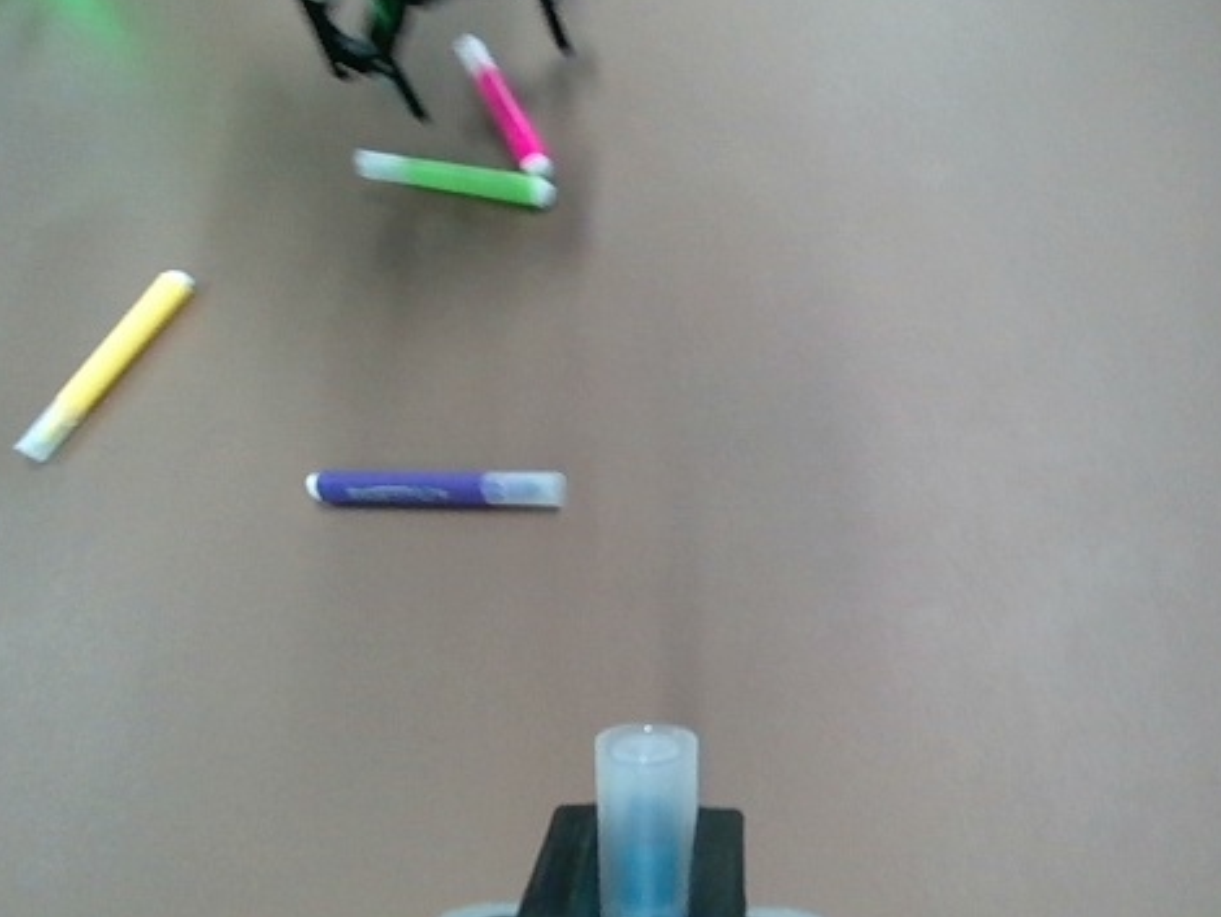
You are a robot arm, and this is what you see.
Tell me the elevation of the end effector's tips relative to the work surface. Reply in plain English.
The tips are 216 mm up.
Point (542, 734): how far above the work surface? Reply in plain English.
Its height is 0 mm.
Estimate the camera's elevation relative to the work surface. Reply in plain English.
It's 382 mm up.
